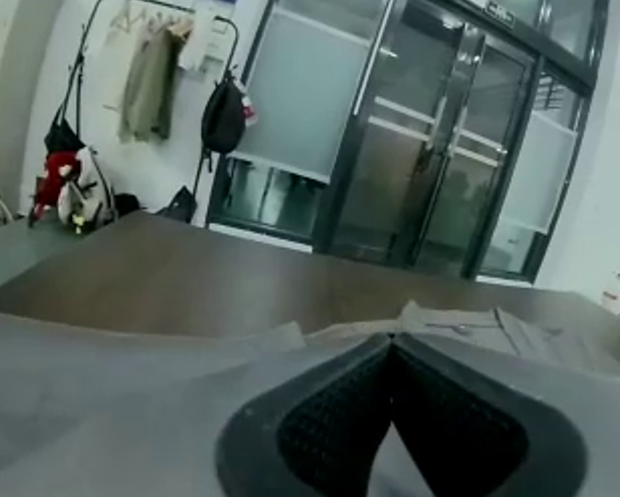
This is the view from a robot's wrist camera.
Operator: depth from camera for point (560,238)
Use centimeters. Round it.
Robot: 259 centimeters.
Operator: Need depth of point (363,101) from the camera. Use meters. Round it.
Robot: 2.20 meters.
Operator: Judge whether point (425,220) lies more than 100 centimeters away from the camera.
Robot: Yes.
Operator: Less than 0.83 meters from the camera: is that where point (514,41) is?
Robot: No.
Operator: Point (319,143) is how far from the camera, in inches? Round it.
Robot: 94 inches.
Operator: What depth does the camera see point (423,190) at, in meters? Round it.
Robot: 2.53 meters.
